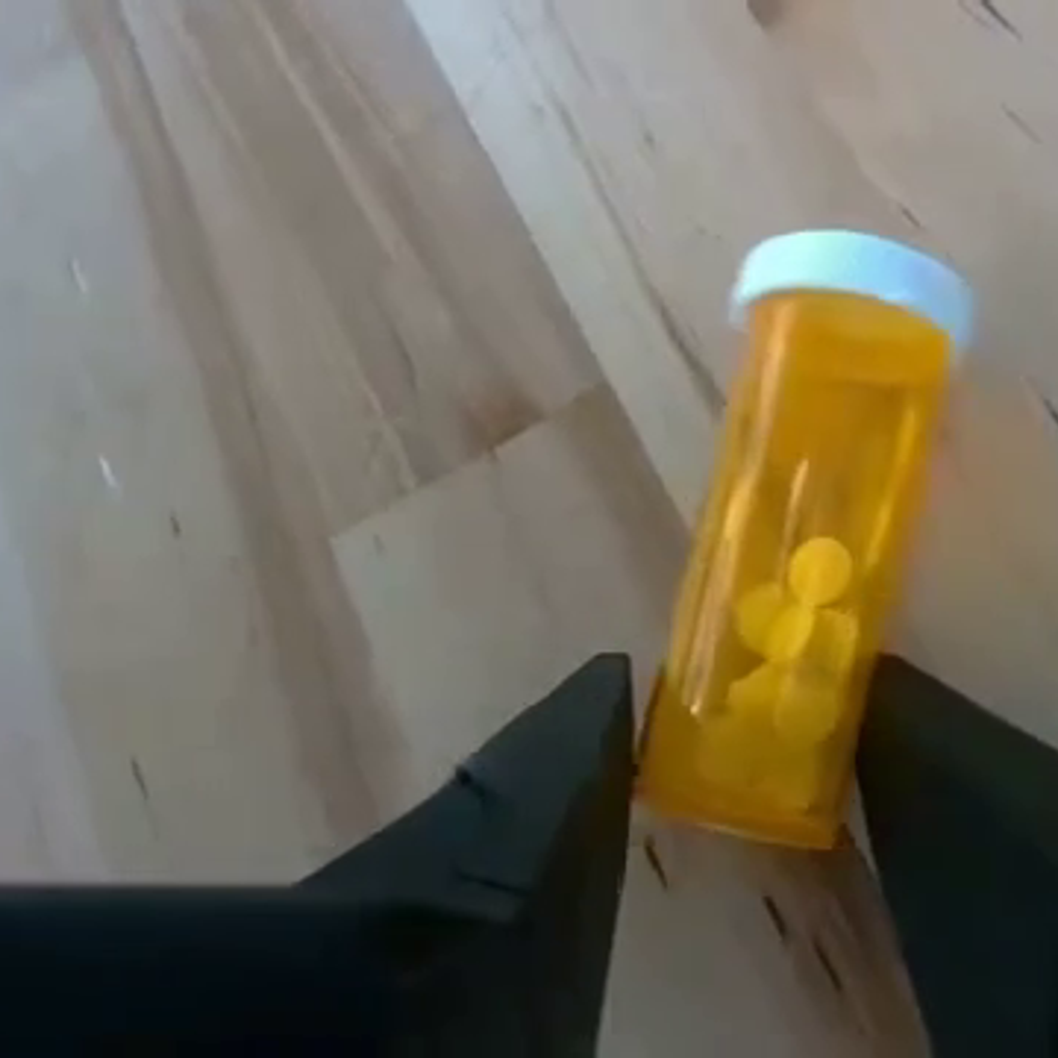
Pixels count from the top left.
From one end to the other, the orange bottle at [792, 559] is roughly 6.4 centimeters.
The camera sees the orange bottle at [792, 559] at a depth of 9.7 centimeters.
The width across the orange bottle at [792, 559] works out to 2.2 centimeters.
